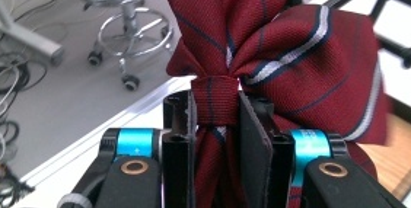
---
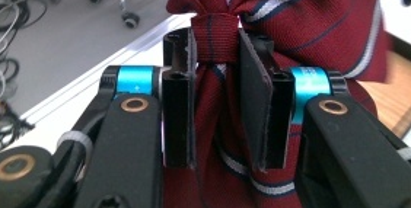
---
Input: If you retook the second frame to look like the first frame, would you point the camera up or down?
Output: up
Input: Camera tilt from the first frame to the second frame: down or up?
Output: down
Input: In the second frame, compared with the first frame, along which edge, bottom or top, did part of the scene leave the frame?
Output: top
